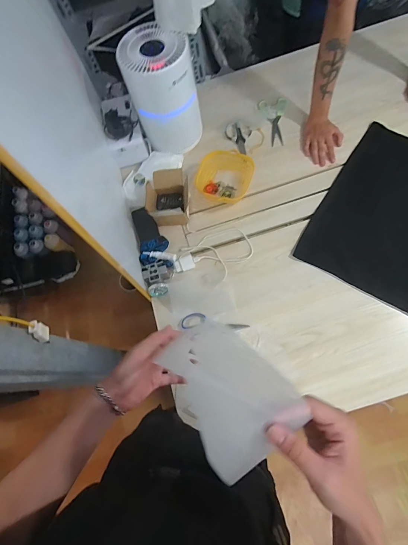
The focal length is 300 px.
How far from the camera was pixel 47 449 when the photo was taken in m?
0.399

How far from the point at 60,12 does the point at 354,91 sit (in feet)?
3.436

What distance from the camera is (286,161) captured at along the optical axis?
100.9 centimetres

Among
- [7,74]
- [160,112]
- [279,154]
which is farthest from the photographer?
[279,154]

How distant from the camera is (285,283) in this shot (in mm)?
855

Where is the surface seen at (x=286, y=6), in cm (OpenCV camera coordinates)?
(33.6, -108.1, 121.2)

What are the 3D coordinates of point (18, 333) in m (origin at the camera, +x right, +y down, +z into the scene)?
(-0.331, 0.109, 0.530)

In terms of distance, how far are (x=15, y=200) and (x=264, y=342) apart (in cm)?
163.8

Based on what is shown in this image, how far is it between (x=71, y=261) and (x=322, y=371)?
64.13 inches

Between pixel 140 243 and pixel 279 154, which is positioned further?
pixel 279 154

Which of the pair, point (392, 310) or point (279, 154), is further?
point (279, 154)

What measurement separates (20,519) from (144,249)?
65.8cm

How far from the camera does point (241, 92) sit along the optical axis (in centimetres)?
113.3

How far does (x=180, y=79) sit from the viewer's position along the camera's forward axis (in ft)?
2.712

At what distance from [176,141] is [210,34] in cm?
54.8

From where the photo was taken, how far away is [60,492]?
410 mm

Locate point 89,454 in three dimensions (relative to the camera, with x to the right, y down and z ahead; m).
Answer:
(-0.167, 0.265, 0.433)

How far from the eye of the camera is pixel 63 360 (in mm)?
627

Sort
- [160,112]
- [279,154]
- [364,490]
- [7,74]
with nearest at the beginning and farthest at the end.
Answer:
[7,74] < [160,112] < [279,154] < [364,490]

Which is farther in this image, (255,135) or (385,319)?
(255,135)

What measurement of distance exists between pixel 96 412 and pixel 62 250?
1.543 meters

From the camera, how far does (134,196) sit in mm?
1010

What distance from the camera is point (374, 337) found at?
2.554 feet
